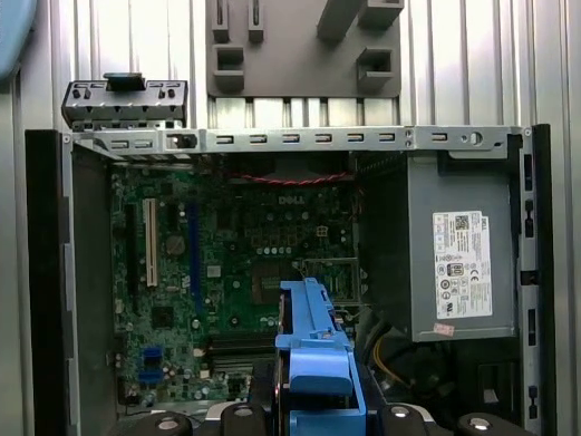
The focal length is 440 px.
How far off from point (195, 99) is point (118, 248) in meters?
0.172

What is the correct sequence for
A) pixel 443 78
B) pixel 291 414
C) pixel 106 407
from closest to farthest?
pixel 291 414, pixel 106 407, pixel 443 78

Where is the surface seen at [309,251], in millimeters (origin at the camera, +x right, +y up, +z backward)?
(19, -34, -453)

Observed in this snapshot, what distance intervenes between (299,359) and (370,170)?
1.010ft

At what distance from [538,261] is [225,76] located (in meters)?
0.311

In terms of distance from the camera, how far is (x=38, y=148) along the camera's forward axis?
280 mm

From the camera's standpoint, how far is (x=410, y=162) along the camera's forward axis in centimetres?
31.9

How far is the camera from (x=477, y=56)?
0.490 meters

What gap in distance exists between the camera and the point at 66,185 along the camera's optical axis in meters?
0.288

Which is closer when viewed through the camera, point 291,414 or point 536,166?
point 291,414

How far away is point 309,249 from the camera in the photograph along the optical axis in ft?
1.485

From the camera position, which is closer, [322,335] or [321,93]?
[322,335]

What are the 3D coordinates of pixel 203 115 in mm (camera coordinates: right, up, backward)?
(-92, 108, -463)

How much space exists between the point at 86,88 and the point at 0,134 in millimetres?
184

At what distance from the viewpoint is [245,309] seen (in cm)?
44.9

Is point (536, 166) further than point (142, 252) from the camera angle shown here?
No

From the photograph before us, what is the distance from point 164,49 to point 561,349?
55.1 centimetres

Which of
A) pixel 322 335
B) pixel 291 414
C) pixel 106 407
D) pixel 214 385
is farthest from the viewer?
pixel 214 385

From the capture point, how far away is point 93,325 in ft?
1.168

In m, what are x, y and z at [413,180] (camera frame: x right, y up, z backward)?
(0.089, 0.028, -0.319)

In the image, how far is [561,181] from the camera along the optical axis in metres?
0.500

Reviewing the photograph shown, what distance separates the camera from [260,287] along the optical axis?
448 millimetres

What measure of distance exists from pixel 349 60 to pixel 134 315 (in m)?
0.345
